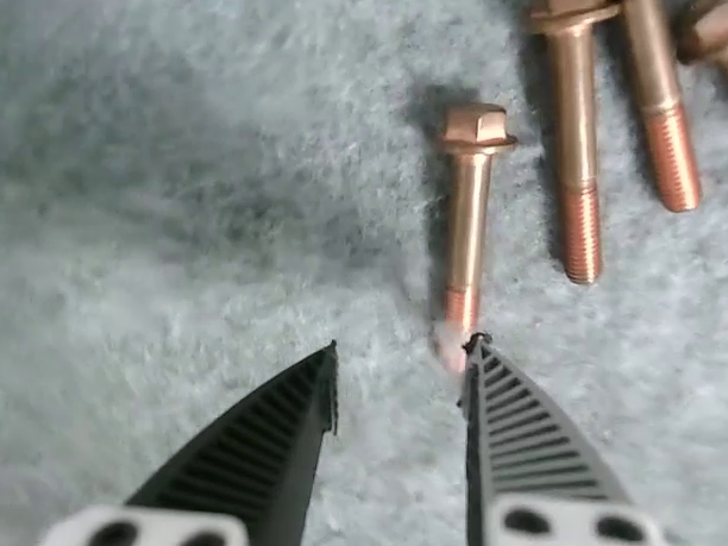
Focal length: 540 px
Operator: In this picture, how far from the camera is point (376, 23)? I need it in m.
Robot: 0.126 metres
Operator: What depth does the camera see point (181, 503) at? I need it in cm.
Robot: 8.1 centimetres
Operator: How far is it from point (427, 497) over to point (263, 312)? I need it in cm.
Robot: 8.4 centimetres
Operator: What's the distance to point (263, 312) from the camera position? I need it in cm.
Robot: 15.6 centimetres
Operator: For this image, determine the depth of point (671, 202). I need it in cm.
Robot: 13.4 centimetres
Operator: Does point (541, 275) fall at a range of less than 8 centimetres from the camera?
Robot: No
